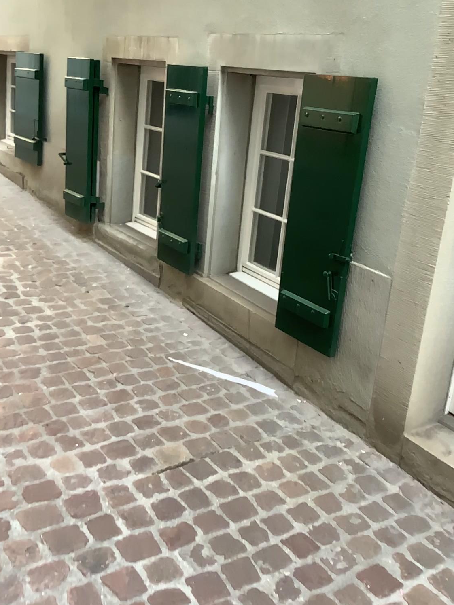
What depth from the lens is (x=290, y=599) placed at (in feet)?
5.56

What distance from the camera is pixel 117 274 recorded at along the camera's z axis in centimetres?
385

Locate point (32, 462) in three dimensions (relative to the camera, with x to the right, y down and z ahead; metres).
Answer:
(-0.61, 0.51, 2.08)

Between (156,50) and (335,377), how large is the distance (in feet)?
6.91

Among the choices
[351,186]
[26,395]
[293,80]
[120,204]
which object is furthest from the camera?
[120,204]

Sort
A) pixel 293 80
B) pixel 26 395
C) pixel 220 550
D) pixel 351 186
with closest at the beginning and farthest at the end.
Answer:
pixel 220 550
pixel 351 186
pixel 26 395
pixel 293 80

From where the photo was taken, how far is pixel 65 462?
6.91 feet

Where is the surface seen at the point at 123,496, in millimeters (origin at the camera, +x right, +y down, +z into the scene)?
(-312, 583, 1984)

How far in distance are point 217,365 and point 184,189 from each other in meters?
1.03

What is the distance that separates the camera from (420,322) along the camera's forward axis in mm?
2148

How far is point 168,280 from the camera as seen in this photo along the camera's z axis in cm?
365

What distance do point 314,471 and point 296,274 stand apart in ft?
2.57

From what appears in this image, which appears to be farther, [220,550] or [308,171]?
[308,171]

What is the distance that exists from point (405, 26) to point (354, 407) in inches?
53.9

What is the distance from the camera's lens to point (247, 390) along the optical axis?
2717mm

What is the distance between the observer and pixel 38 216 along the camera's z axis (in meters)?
4.77

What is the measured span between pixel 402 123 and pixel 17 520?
5.56ft

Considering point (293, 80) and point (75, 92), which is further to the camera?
point (75, 92)

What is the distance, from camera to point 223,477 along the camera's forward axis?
83.7 inches

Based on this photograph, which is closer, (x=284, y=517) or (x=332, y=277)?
(x=284, y=517)

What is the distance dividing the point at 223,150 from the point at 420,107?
1343mm

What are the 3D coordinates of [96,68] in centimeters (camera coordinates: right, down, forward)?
(-84, -151, 415)

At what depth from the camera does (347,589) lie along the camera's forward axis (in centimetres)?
175
